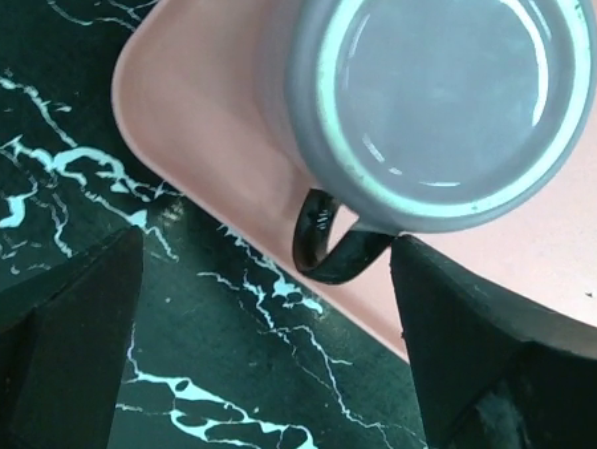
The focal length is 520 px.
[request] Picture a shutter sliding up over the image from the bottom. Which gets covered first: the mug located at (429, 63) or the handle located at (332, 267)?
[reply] the handle
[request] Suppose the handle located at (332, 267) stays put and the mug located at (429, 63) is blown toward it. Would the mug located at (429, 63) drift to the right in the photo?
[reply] no
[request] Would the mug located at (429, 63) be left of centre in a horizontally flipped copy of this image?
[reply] yes
